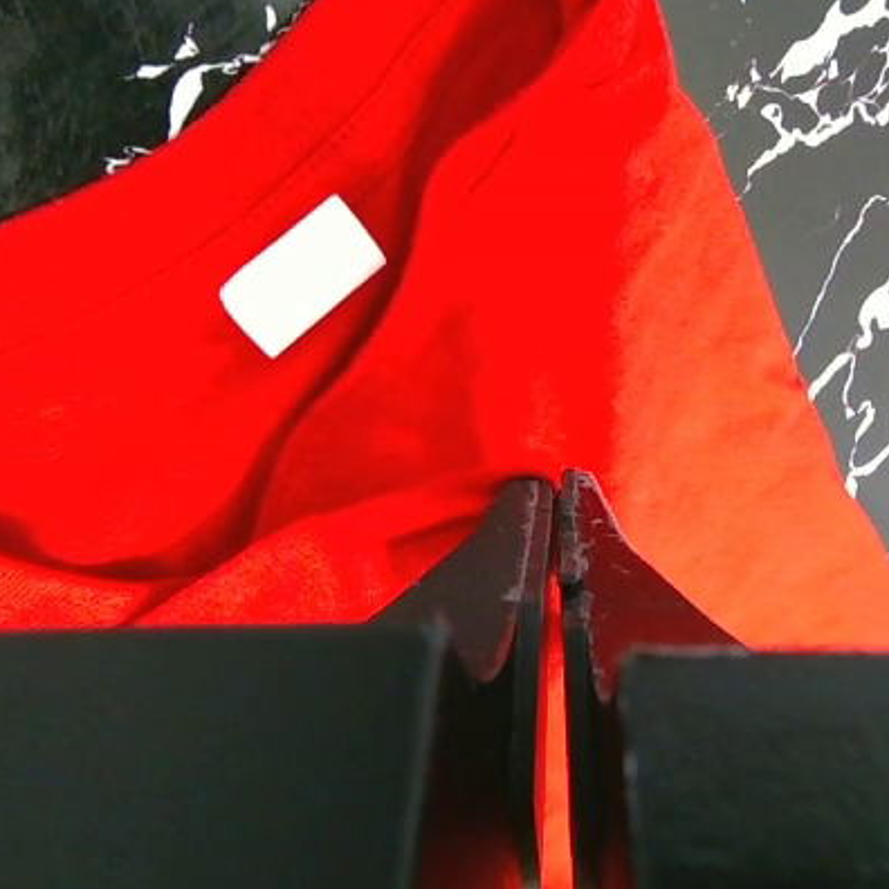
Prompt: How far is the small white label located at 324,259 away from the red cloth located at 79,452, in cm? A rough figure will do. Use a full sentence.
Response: In the real scene, the small white label located at 324,259 and the red cloth located at 79,452 are separated by 5 centimeters, point to point.

